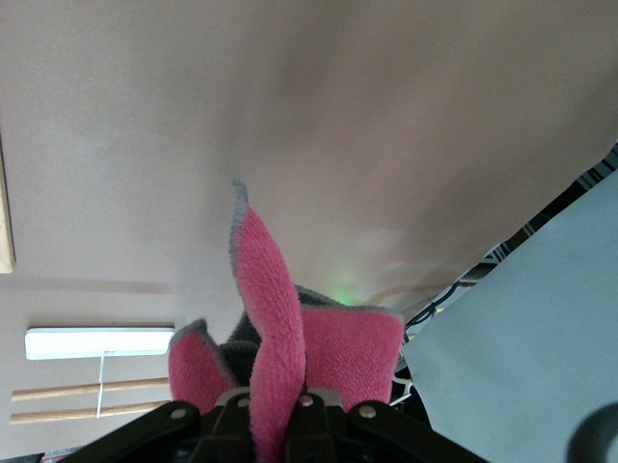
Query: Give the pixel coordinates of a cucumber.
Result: not found
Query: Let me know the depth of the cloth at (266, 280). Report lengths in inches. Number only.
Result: 5.1
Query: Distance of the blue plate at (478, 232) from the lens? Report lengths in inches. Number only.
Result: not in frame
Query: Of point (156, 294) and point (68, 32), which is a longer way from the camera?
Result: point (156, 294)
